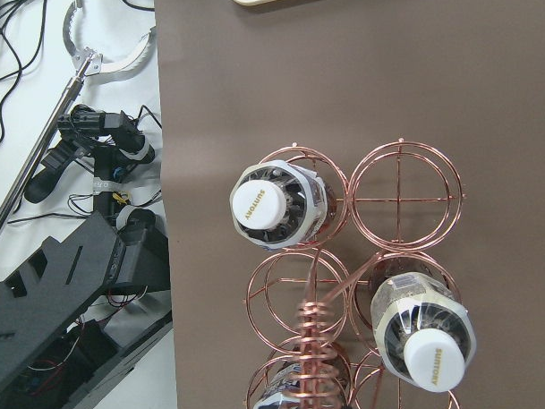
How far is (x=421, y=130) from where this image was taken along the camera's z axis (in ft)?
1.49

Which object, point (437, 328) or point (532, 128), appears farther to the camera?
point (532, 128)

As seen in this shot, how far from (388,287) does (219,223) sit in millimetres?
245

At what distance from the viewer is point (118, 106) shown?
0.64 meters

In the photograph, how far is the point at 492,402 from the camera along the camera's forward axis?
0.43 m

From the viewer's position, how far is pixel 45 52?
0.68 meters

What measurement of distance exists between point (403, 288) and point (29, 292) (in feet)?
1.51

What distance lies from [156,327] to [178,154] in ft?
0.69

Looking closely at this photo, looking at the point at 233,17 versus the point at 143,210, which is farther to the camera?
the point at 143,210

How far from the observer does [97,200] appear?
60.3 centimetres

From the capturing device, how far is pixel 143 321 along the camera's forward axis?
610 millimetres

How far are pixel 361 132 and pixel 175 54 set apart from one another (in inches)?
9.77

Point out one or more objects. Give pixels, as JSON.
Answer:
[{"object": "coiled handle", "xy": [317, 349]}]

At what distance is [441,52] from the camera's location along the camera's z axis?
449 mm

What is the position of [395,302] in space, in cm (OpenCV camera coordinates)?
(8.3, 6.6, 27.8)

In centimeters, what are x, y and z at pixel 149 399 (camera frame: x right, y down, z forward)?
(-18.6, 29.3, 62.5)

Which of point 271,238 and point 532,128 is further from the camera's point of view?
point 532,128

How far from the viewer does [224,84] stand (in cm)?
50.2
